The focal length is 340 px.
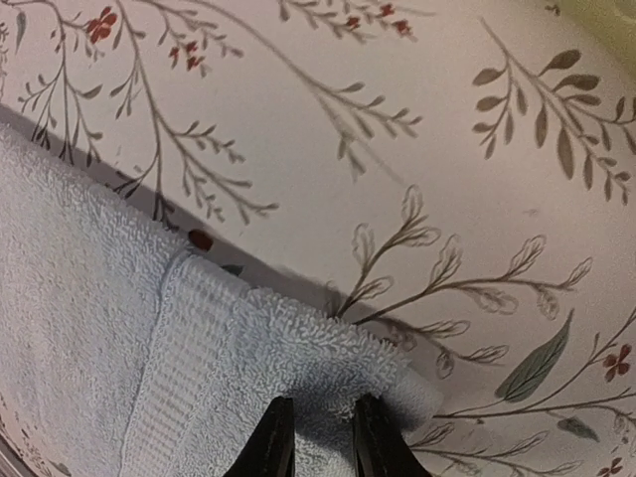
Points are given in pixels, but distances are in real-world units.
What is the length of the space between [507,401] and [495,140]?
0.262 ft

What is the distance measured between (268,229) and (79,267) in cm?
7.2

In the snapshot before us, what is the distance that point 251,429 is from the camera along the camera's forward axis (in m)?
0.09

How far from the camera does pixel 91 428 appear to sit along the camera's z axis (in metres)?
0.11

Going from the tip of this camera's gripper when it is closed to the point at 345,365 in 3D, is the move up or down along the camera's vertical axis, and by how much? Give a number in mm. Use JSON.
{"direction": "up", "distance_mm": 18}

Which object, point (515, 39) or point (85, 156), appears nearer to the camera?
point (515, 39)

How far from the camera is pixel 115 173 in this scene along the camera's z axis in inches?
3.90

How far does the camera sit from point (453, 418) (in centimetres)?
9.2

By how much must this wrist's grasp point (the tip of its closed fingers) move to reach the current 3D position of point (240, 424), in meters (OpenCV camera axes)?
(-0.026, 0.007, 0.001)

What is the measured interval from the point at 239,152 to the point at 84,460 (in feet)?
0.55

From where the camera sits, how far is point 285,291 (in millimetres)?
94

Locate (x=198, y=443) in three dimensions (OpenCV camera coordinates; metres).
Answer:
(-0.043, 0.073, 0.099)

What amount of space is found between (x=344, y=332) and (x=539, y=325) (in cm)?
5.8

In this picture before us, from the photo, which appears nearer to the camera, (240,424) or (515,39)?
(515,39)

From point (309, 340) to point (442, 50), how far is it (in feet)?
0.28

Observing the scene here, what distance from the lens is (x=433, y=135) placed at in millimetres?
81

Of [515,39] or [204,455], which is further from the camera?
[204,455]

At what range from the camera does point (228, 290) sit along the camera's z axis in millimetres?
91

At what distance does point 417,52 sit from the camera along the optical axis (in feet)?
0.26

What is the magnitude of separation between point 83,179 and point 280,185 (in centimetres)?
7.2

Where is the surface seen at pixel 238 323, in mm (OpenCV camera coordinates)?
(-23, 24, 91)

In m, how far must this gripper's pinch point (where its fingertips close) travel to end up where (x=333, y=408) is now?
0.005

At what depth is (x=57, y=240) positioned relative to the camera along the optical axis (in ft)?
0.33

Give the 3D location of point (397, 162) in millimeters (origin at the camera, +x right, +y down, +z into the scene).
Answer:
(20, -19, 84)

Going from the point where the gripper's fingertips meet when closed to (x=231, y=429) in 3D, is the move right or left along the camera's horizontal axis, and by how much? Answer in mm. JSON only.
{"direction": "left", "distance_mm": 30}
